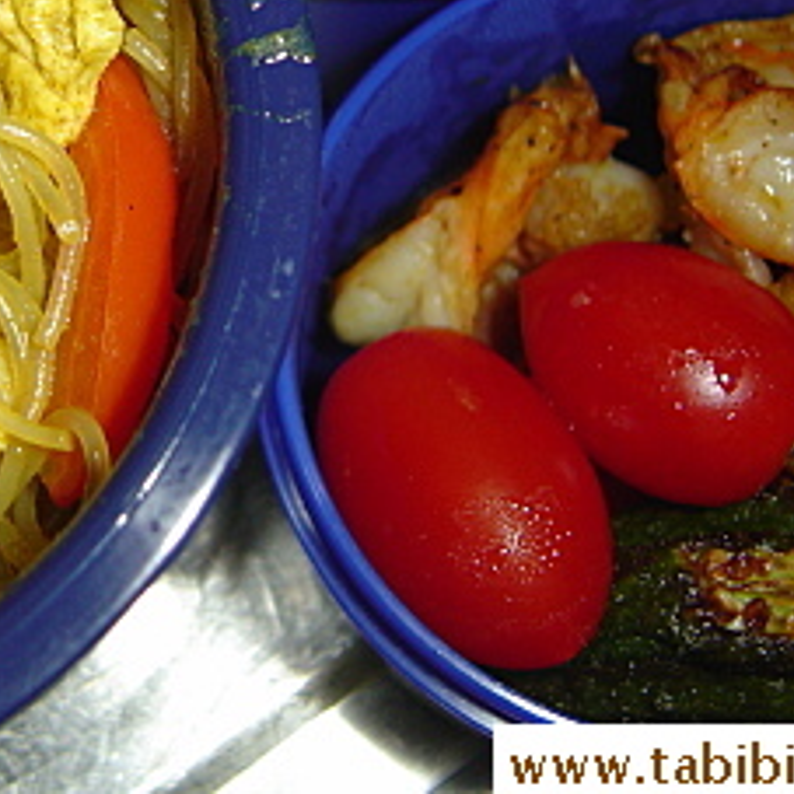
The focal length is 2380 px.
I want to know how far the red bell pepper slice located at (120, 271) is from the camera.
The range from the camera to the red bell pepper slice located at (120, 271) is 22.3 centimetres.
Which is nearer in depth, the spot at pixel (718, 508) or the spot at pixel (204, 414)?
In the depth comparison of the spot at pixel (718, 508) and the spot at pixel (204, 414), the closer one is the spot at pixel (204, 414).
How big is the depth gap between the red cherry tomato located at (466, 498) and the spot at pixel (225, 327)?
The difference in camera distance, the red cherry tomato located at (466, 498) minus the spot at pixel (225, 327), is 5.2 centimetres.
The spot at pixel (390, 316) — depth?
The distance between the camera and the spot at pixel (390, 316) comes out to 28.7 centimetres.
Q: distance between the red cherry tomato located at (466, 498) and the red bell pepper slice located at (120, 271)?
Going straight from the red cherry tomato located at (466, 498) to the red bell pepper slice located at (120, 271) covers 6.3 centimetres.
